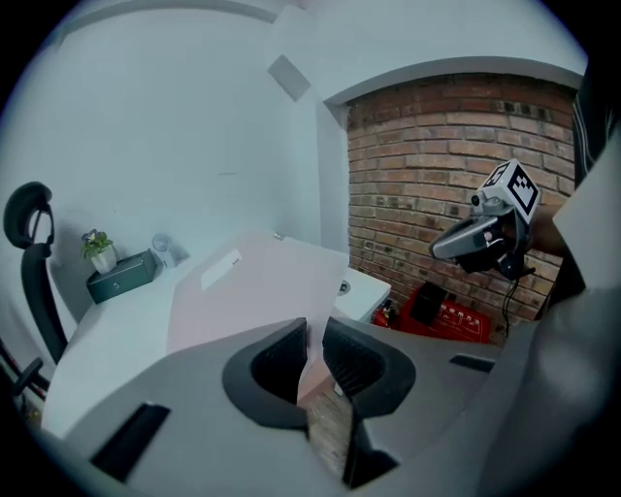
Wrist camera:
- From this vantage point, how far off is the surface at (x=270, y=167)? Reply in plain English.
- The surface at (x=270, y=167) appears at a camera distance of 0.622 meters.
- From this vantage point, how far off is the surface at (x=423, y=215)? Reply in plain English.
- The surface at (x=423, y=215) appears at a camera distance of 0.497 meters.
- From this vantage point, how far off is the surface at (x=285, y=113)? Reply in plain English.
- The surface at (x=285, y=113) appears at a camera distance of 0.577 meters.
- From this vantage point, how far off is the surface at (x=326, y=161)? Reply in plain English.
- The surface at (x=326, y=161) appears at a camera distance of 0.633 meters.
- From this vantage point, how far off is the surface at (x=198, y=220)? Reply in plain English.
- The surface at (x=198, y=220) appears at a camera distance of 0.492 meters.
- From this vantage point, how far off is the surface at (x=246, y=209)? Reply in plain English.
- The surface at (x=246, y=209) appears at a camera distance of 0.609 meters.
